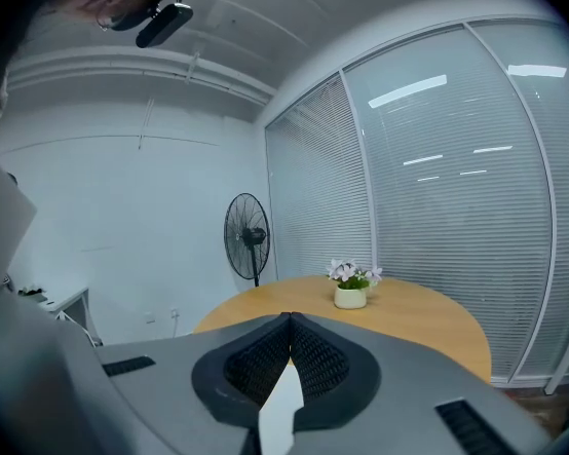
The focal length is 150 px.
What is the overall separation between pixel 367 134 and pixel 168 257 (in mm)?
1940

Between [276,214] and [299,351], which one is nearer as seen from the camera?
[299,351]

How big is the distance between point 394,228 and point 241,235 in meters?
1.217

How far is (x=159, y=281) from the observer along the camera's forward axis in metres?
1.190

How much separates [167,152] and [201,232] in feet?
3.037

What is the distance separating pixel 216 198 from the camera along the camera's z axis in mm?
1594

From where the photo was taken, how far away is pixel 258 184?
1889mm

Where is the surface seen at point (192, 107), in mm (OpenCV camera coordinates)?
(-1121, -1473, 1482)

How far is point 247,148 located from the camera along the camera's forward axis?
1865 millimetres

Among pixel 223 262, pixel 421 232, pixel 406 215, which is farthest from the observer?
pixel 223 262

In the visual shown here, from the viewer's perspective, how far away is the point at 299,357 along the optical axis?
7.3cm

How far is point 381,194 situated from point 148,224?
191.4 centimetres

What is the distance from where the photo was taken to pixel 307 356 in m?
0.067

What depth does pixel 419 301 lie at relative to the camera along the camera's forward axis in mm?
446

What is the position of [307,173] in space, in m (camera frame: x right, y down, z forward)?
(0.202, -0.484, 1.328)

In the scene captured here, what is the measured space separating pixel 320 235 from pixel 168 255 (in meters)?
1.416

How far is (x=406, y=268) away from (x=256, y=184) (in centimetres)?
173.8

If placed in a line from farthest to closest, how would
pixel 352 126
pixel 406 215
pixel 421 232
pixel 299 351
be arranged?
pixel 352 126
pixel 406 215
pixel 421 232
pixel 299 351

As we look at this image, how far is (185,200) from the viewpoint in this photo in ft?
4.634

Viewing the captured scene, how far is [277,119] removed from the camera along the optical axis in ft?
5.282

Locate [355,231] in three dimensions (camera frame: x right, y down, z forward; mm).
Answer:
(497, 25, 1015)

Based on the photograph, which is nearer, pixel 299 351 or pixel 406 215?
pixel 299 351

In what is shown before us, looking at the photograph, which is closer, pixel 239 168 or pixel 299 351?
pixel 299 351
